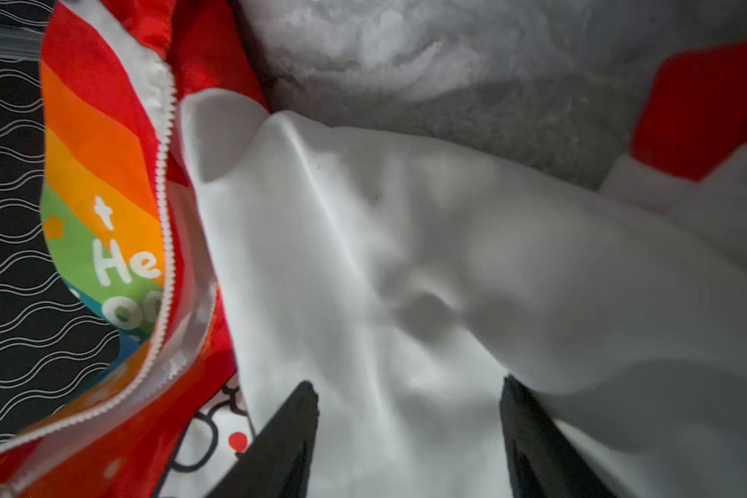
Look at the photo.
How far should you strafe to line up with the white zipper @ x=160, y=101 in millimetres?
109 millimetres to the left
From the fingertips, how far forward (along the gripper axis) is the white zipper @ x=160, y=101 in millimetres?
approx. 91 millimetres
